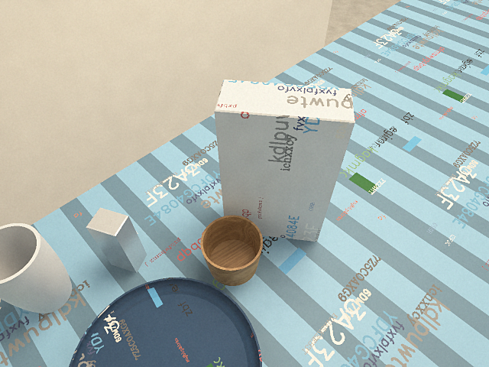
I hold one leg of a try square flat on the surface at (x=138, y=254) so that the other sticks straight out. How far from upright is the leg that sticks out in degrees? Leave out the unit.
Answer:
90
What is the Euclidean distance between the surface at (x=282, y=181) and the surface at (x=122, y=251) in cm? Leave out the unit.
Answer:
13.2
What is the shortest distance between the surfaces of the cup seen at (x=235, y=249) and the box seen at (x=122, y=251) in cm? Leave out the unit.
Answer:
5.2
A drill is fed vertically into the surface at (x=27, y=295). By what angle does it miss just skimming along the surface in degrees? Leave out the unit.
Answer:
2
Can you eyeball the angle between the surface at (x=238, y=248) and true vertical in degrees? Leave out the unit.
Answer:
90
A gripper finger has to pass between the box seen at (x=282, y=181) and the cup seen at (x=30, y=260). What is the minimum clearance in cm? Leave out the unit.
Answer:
12.9
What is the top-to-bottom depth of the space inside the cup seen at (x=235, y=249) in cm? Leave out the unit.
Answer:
3.2
